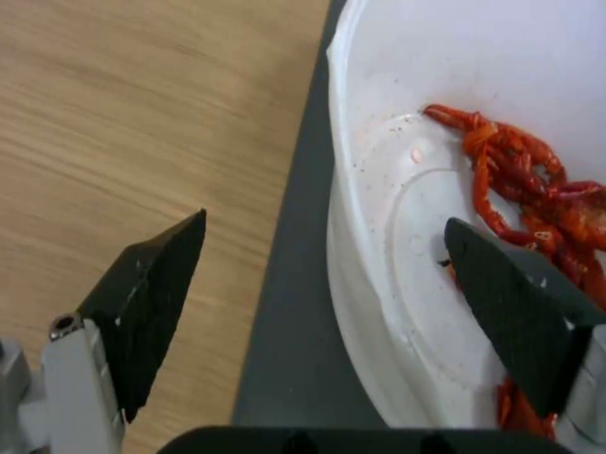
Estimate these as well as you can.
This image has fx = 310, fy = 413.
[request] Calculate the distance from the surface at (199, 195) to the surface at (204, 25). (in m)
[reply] 0.120 metres
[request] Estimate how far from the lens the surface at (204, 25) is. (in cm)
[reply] 24.5 centimetres
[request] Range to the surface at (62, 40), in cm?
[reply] 21.5 centimetres
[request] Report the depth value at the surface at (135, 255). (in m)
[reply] 0.093 metres
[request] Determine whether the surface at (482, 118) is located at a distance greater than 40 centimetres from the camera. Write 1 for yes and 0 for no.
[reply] 0
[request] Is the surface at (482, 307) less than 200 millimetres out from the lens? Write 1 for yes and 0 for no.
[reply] 1
